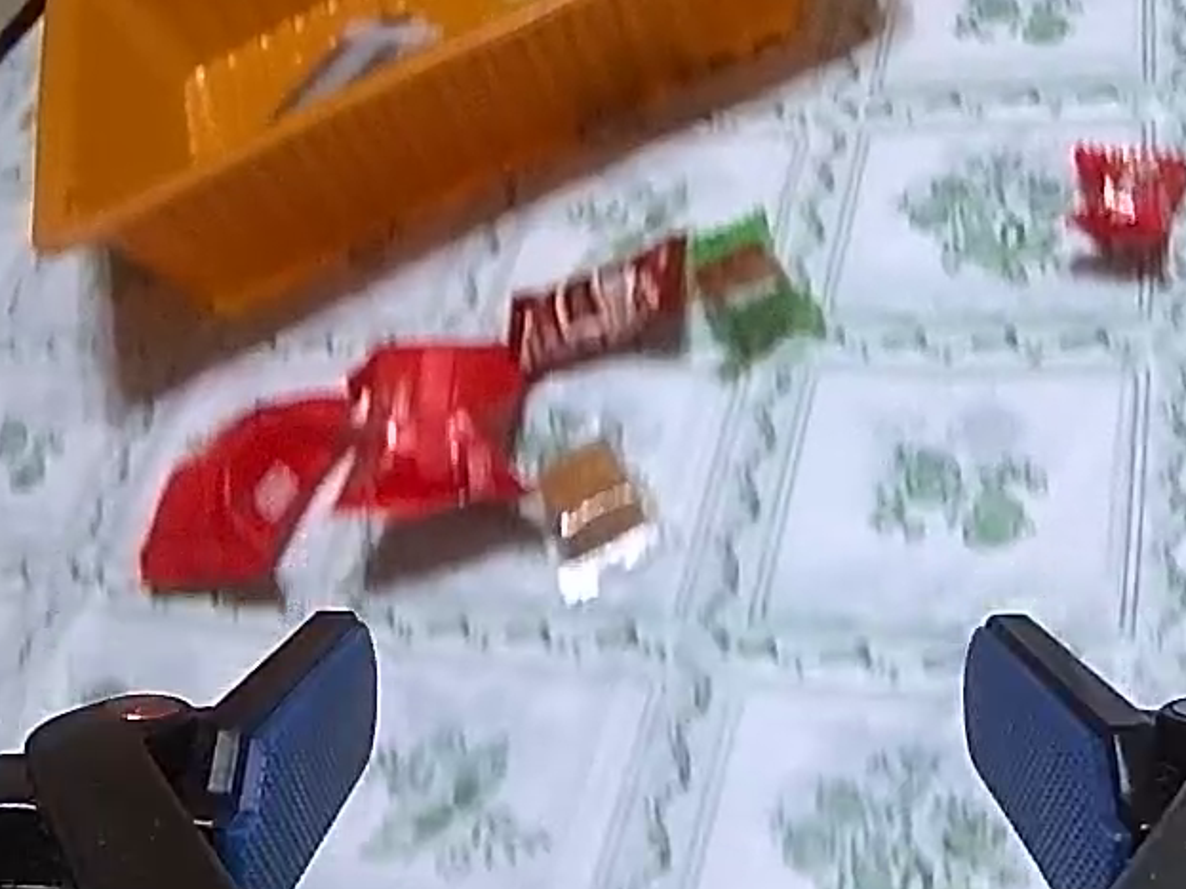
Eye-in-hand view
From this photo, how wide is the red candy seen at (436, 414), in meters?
0.040 meters

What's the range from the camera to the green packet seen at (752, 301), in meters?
0.359 meters

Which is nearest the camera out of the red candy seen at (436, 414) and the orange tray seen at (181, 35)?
The red candy

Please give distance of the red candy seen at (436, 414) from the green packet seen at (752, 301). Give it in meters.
0.084 meters

